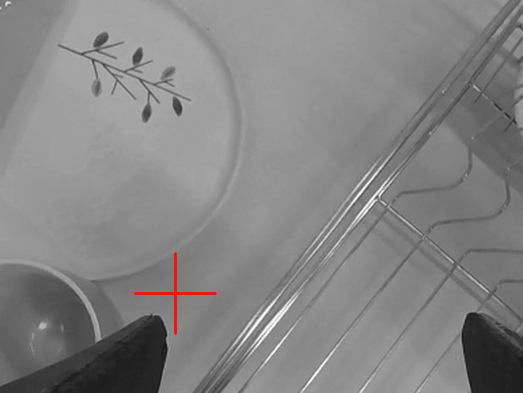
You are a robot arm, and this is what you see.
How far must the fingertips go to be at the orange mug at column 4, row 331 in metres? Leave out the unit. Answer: 0.238
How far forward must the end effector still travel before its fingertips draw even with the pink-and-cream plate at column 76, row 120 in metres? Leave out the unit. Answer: 0.216
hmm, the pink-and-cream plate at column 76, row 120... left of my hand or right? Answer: left
